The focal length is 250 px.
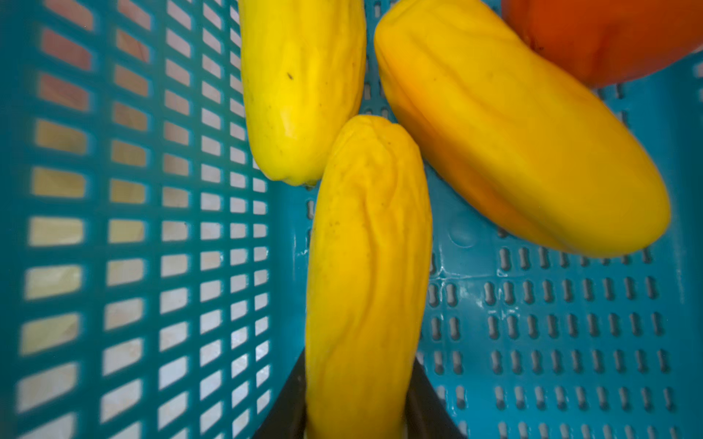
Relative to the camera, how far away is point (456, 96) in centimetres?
8.1

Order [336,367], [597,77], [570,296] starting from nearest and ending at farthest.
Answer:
[336,367], [597,77], [570,296]

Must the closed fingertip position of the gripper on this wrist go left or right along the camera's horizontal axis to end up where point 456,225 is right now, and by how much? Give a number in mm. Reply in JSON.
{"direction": "right", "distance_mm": 53}

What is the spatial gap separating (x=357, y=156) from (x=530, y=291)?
0.11 m

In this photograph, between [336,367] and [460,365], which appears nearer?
[336,367]

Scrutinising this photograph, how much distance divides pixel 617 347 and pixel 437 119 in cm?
13.4

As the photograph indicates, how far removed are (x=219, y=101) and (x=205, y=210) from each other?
0.05m

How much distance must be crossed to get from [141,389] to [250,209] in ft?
0.23

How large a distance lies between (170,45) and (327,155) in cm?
6.7

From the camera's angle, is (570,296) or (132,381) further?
(570,296)

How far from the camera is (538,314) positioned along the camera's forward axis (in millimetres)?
120

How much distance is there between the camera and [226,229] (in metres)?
0.10

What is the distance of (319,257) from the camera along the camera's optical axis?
0.231 feet

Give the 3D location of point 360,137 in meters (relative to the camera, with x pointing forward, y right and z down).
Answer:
(0.078, 0.003, -0.022)

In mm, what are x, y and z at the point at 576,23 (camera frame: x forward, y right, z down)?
(76, 70, -55)

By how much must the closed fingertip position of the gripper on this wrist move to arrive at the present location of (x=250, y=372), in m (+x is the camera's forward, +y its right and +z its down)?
(0.016, -0.047, 0.017)

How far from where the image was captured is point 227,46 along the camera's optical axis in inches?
4.41

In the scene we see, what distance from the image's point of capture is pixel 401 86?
9.6 centimetres

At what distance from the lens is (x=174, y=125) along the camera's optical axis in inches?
3.54

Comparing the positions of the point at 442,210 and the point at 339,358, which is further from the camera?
the point at 442,210

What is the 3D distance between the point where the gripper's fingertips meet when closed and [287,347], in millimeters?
55

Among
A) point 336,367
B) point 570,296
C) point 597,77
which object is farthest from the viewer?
point 570,296

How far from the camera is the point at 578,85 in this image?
0.08 metres

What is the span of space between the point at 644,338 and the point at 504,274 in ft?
0.21

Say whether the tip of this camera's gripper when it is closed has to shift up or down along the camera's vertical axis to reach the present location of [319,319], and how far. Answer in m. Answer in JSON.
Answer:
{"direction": "up", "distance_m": 0.024}

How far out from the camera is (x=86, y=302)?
0.06m

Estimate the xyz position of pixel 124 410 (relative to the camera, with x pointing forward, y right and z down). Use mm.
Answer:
(69, -64, 52)
